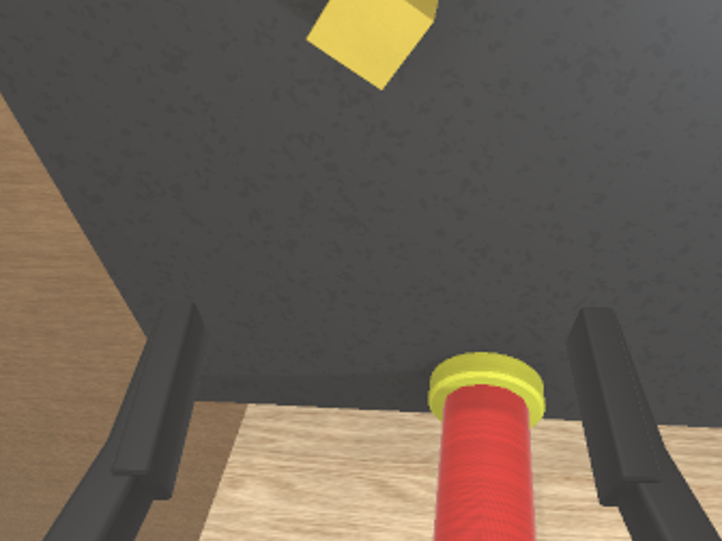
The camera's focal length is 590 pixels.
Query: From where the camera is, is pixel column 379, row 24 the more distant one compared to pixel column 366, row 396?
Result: no
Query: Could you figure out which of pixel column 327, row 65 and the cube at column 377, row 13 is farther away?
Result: Farther: pixel column 327, row 65
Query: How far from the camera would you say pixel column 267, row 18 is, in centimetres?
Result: Approximately 29.5 centimetres.
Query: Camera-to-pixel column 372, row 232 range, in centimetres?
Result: Approximately 38.7 centimetres.
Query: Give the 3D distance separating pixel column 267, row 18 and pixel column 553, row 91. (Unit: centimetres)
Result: Roughly 15.1 centimetres in a straight line.
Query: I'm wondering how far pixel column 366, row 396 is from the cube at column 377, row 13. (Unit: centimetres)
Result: approx 35.3 centimetres
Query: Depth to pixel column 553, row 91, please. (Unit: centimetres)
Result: The camera is 29.5 centimetres from pixel column 553, row 91.
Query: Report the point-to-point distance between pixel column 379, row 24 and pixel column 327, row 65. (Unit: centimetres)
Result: It's about 6.7 centimetres.
